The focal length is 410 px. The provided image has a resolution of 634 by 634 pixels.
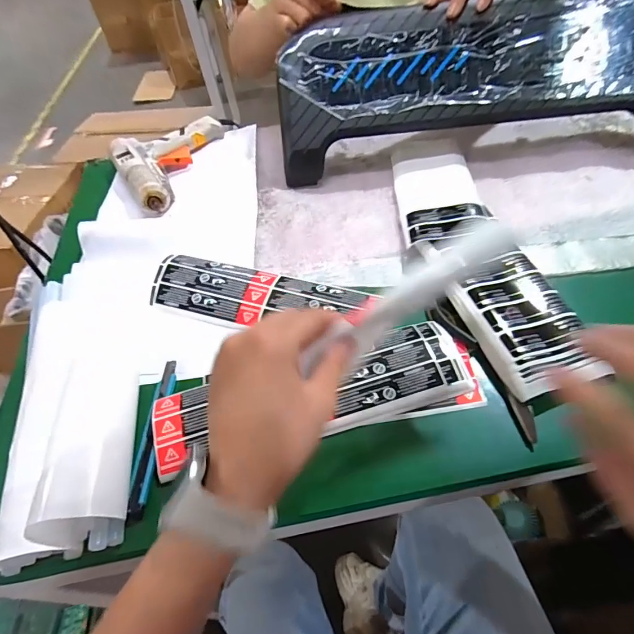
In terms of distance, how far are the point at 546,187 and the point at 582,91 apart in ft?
0.376

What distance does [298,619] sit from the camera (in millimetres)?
488

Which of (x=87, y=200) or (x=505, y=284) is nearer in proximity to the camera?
(x=505, y=284)

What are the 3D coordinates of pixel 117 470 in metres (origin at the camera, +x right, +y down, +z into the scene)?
(-0.158, 0.123, 0.323)

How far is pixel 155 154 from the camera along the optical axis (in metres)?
0.607

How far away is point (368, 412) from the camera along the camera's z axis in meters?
0.330

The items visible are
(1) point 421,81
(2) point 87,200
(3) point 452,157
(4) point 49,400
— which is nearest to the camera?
(4) point 49,400

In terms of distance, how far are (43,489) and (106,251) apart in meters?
0.289

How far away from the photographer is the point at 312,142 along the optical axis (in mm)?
514

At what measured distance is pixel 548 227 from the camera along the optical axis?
1.465 feet

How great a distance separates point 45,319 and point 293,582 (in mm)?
442

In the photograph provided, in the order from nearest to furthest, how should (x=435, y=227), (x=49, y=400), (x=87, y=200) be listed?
(x=49, y=400)
(x=435, y=227)
(x=87, y=200)

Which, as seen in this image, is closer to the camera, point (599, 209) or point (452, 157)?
point (599, 209)

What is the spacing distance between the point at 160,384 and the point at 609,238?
19.21 inches

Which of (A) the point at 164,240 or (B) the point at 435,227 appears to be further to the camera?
(A) the point at 164,240

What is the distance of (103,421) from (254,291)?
0.181 metres

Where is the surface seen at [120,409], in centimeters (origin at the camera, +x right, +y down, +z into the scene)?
(-17.2, 8.3, 36.0)

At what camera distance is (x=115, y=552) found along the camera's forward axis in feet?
0.959

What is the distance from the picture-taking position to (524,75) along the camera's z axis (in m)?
0.476

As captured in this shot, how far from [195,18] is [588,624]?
199.7 cm

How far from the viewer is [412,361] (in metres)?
0.348

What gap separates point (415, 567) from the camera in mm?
483

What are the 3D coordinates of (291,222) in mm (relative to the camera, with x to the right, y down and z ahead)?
(-29, -108, 483)
